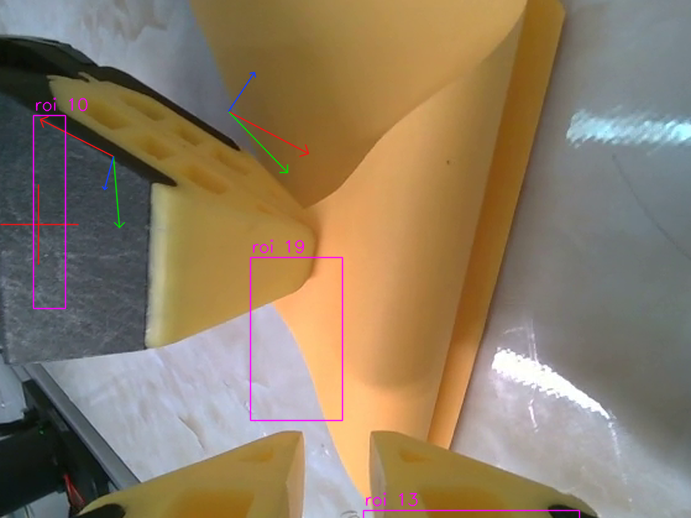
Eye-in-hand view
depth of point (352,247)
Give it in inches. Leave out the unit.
4.2

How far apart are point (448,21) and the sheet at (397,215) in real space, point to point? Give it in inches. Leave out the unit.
1.7

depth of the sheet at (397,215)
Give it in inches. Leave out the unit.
3.8

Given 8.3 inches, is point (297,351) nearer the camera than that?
Yes.

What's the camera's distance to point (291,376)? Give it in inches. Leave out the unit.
6.7

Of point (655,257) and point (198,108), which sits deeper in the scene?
point (198,108)

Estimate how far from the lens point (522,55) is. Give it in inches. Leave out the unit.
3.7

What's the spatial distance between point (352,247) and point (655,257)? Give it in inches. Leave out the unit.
2.2

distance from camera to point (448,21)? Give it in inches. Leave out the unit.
4.1

